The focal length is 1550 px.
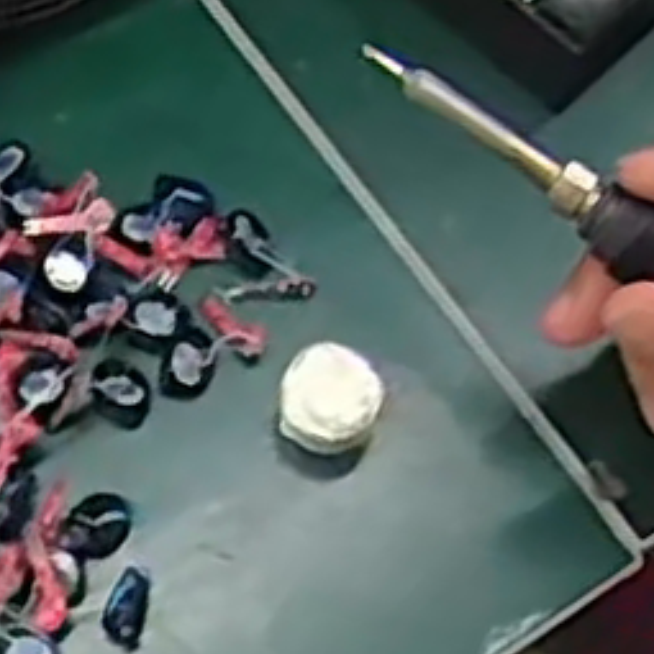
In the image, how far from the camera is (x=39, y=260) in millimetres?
442

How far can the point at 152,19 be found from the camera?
48.6cm

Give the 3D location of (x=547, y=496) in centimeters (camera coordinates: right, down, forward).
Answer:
(6.0, 4.6, 43.7)

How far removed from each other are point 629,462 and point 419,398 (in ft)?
0.195

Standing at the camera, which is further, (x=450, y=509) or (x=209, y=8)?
(x=209, y=8)

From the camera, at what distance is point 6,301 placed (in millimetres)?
437

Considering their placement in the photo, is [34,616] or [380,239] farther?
[380,239]

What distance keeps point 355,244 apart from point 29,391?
104 mm

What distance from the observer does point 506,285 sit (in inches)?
17.87

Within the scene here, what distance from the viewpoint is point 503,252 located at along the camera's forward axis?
17.95 inches

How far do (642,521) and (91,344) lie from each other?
6.26 inches

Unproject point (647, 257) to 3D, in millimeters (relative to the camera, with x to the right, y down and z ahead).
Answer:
(74, -16, 370)

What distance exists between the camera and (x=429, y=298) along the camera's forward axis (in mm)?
454

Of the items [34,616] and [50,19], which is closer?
[34,616]

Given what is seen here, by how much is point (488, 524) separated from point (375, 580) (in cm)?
3.5

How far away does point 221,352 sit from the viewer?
1.446ft

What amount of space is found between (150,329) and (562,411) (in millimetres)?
118

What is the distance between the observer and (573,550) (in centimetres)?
43.2

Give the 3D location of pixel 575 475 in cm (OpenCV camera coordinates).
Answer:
(6.8, 4.1, 43.8)

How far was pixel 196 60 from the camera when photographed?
481 mm

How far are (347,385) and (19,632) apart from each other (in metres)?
0.108
